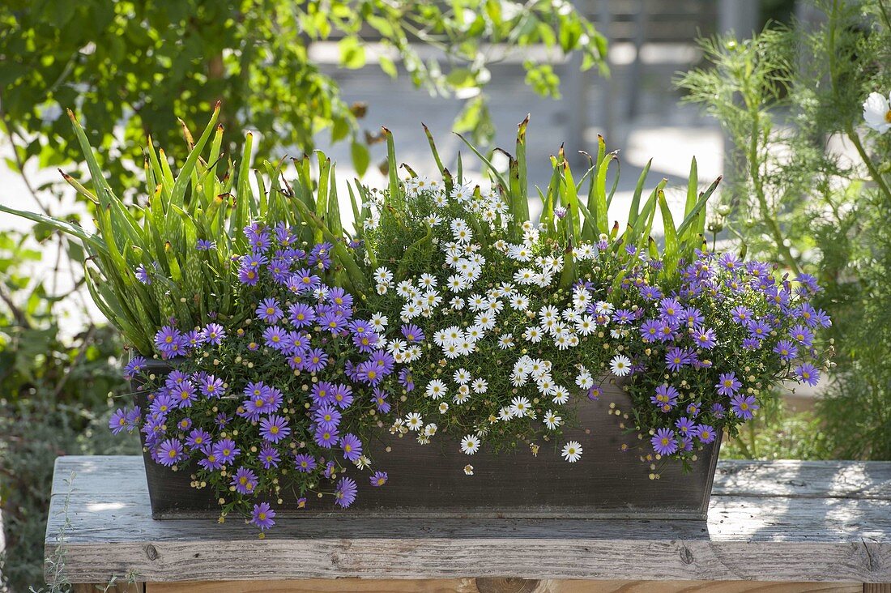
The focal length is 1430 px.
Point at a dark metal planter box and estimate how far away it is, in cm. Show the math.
Position in the image: (495, 477)
Edges: (151, 486), (713, 472)
Size in the image = sqrt((713 - 151)**2 + (486 - 472)**2) = 562 px
Physical size ~ 54.4 cm
Depth = focal length * physical size / size in the image = 1430 * 54.4 / 562 = 138.4 cm
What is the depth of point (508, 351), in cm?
134.7
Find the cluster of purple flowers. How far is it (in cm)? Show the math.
Position in the image: (257, 402)
Edges: (201, 469), (339, 290)
Size in the image = sqrt((339 - 201)**2 + (469 - 290)**2) = 226 px
Physical size ~ 21.1 cm
Depth = focal length * physical size / size in the image = 1430 * 21.1 / 226 = 133.5 cm
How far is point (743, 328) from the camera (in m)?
1.370
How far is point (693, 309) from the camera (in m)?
1.359
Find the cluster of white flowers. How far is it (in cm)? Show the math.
Position in the image: (490, 308)
Edges: (439, 182), (570, 460)
Size in the image = sqrt((570 - 439)**2 + (460 - 182)**2) = 307 px
Physical size ~ 29.2 cm
Depth = focal length * physical size / size in the image = 1430 * 29.2 / 307 = 136.0 cm
